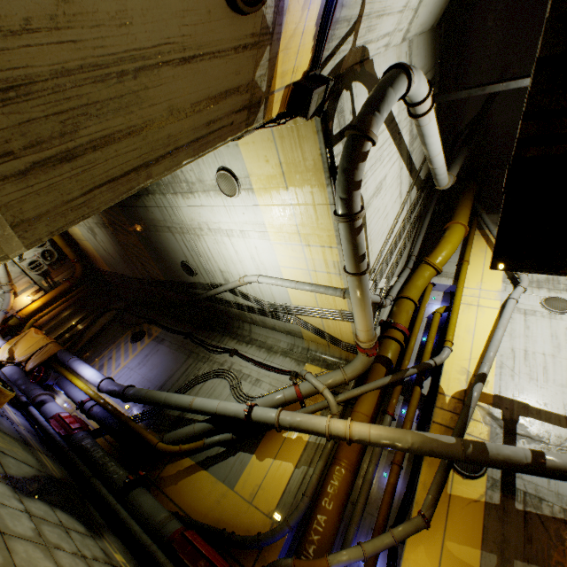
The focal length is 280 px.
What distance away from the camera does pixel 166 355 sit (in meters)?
12.9

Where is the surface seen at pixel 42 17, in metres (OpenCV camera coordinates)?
(-1.28, -1.41, 1.50)

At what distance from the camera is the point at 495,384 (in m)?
8.24

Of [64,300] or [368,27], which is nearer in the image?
[368,27]

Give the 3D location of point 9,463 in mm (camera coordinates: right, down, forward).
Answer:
(-5270, 3465, 5449)

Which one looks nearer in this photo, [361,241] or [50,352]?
[361,241]

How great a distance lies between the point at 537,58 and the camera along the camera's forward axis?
11.4 feet

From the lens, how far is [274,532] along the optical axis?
22.1 ft

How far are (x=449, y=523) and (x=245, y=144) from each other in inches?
383

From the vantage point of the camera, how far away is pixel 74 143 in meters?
2.02

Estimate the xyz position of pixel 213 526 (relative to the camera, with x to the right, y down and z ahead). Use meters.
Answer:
(-1.76, 6.15, 7.17)

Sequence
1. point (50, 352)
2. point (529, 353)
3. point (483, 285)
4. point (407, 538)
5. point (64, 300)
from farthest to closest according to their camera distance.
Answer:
point (64, 300) > point (50, 352) > point (483, 285) > point (529, 353) > point (407, 538)

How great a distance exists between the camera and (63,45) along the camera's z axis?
1.65 metres

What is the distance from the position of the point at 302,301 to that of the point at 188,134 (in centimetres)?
706

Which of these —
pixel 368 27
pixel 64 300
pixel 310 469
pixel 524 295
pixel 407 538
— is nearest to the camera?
pixel 368 27

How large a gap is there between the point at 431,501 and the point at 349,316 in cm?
465

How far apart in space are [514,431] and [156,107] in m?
10.0

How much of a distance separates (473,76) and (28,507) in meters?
36.0

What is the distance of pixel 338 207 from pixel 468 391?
269 inches

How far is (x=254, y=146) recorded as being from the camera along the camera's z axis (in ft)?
21.6

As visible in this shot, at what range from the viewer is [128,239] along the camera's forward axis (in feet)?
43.9

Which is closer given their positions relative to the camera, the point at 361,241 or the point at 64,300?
the point at 361,241

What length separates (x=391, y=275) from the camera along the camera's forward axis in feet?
35.0
